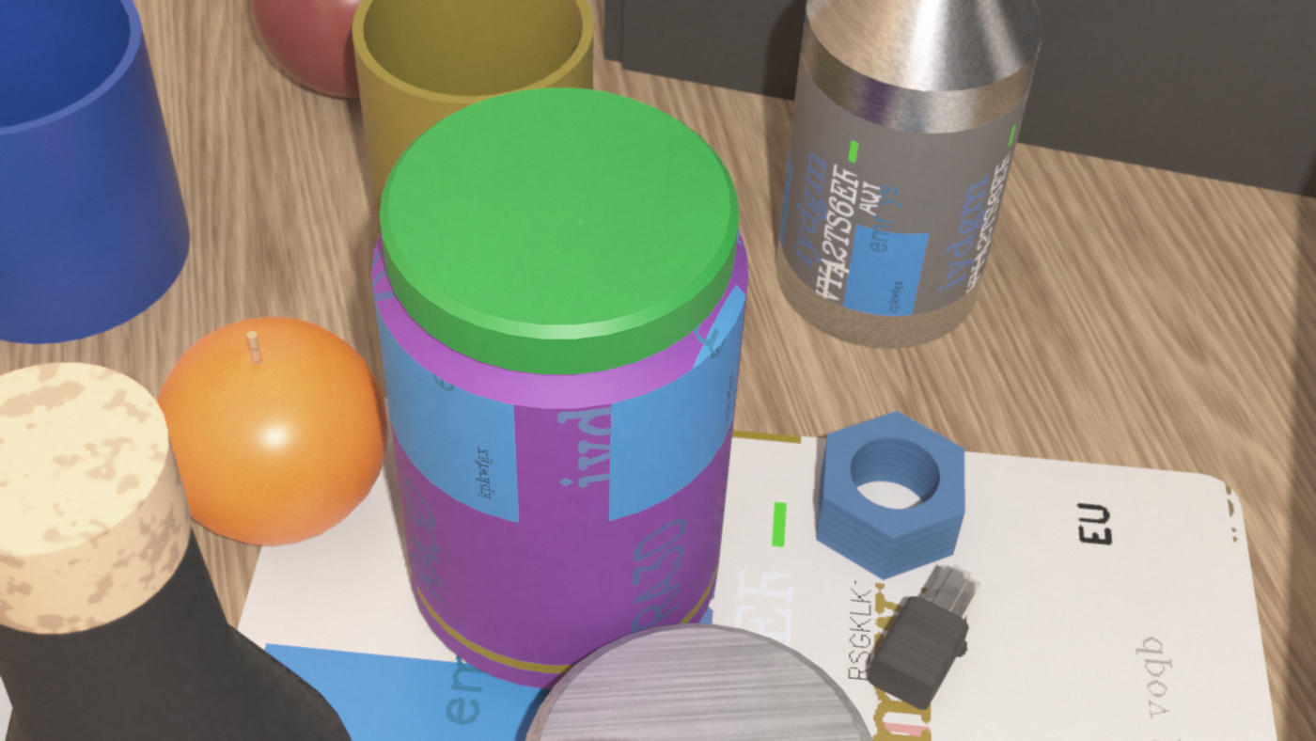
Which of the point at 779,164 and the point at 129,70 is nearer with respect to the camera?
the point at 129,70

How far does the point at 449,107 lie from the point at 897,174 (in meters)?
0.124

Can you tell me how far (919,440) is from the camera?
1.619 feet

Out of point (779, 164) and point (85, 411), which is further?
point (779, 164)

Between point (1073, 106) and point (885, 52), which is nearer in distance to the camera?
point (885, 52)

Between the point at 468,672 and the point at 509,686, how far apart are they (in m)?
0.012

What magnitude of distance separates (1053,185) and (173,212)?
0.287m

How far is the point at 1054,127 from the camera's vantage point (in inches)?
23.57

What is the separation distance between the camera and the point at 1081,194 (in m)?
0.592

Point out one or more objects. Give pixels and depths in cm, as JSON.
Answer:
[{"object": "jar", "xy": [559, 372], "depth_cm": 36.5}]

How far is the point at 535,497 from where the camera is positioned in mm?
392

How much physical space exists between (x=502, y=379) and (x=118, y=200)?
19.4cm

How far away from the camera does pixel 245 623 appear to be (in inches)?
18.55

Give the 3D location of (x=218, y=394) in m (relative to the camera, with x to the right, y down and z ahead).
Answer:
(-0.112, 0.006, 0.451)

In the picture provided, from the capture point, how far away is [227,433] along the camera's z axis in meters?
0.448

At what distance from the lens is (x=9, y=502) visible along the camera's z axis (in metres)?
0.212

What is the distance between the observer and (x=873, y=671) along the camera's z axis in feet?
1.510

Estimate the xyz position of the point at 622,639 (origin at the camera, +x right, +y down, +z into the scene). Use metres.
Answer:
(-0.009, 0.066, 0.434)
